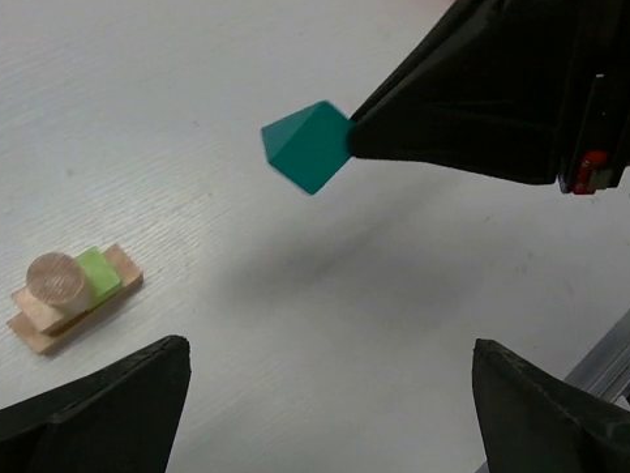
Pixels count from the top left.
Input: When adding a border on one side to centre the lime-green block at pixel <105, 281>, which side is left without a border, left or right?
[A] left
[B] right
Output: B
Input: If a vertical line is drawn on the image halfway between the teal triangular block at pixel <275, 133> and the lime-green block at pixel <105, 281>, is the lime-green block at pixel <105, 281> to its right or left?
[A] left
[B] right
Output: A
